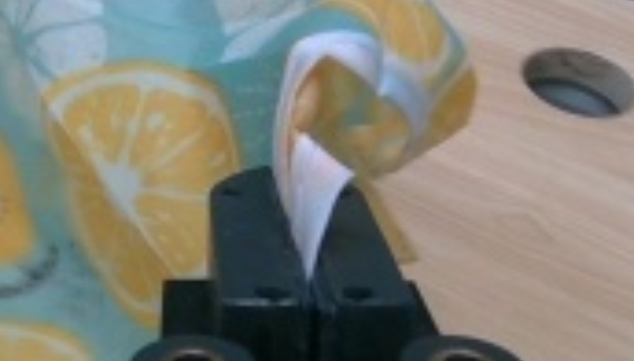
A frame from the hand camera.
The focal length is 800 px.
Q1. Give the depth of the surface at (348, 340) relative to the camera. Measure in metres.
A1. Approx. 0.079 m.

Q2. Looking at this photo, what's the depth of the surface at (580, 351)? Measure in metres.
A2. Approx. 0.264 m.

Q3. how far the surface at (285, 344) from the surface at (580, 351)
Measure in metres.
A3. Approx. 0.205 m.

Q4. Which object has the greater depth, the surface at (285, 344) or the surface at (418, 167)?
A4. The surface at (418, 167).

Q5. Please give distance of the surface at (348, 340) from the surface at (536, 16). Measure in metres.
A5. Approx. 0.352 m.

Q6. What's the z-distance of the surface at (289, 237) from the camera? Measure in metres.
A6. Approx. 0.094 m.

Q7. what is distance of the surface at (521, 97) to the camera
Measure in metres.
A7. Approx. 0.355 m.

Q8. In this picture, how far from the camera is the surface at (536, 16)? Measure in metres.
A8. Approx. 0.403 m.

